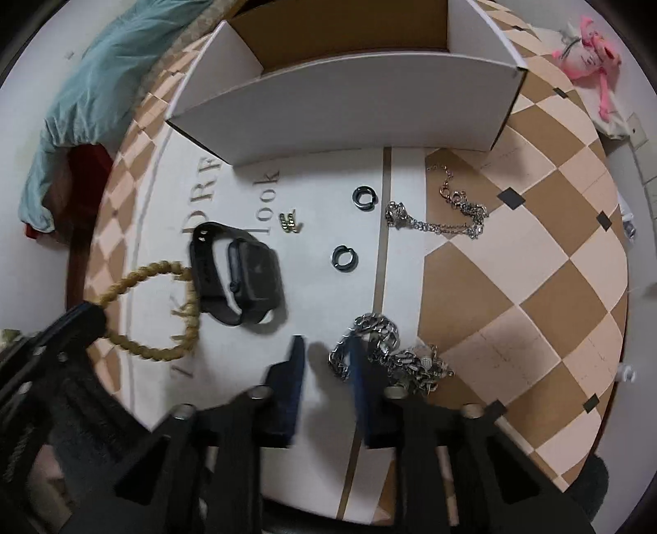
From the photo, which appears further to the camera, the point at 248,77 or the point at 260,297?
the point at 248,77

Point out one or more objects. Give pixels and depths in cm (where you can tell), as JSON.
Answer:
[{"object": "watch", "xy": [242, 275], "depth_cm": 11.9}, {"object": "silver chain", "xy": [382, 349]}]

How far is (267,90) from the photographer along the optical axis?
9.0cm

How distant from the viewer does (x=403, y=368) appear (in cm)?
12.2

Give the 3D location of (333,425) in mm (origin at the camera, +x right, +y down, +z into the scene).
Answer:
(4, 85, 130)

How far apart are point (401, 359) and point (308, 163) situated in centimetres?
12.9

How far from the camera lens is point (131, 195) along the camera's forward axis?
0.213m

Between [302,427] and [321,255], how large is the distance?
0.104 meters

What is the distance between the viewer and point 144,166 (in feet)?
0.697

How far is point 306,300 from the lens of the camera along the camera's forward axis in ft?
0.464

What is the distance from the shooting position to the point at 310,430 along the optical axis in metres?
0.134

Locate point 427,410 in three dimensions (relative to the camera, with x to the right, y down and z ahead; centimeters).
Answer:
(3.1, 4.1, 6.6)

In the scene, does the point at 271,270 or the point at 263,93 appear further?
the point at 271,270

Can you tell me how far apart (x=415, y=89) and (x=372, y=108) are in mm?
25

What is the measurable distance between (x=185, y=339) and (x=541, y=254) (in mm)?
243

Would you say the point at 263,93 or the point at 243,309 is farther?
the point at 243,309

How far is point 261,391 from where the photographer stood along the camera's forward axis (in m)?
0.079

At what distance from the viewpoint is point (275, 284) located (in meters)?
0.141
